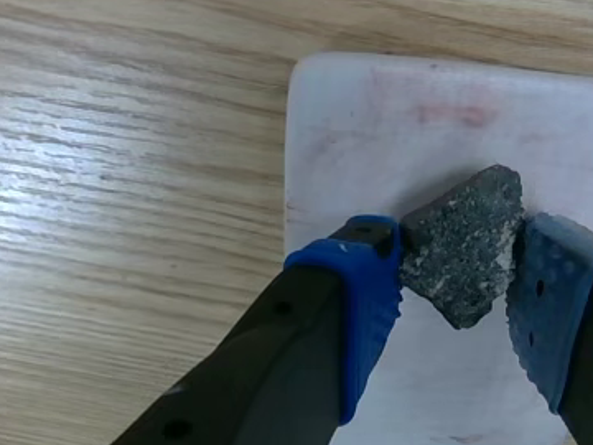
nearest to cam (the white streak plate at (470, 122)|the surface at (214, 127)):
The white streak plate at (470, 122).
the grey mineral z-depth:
126mm.
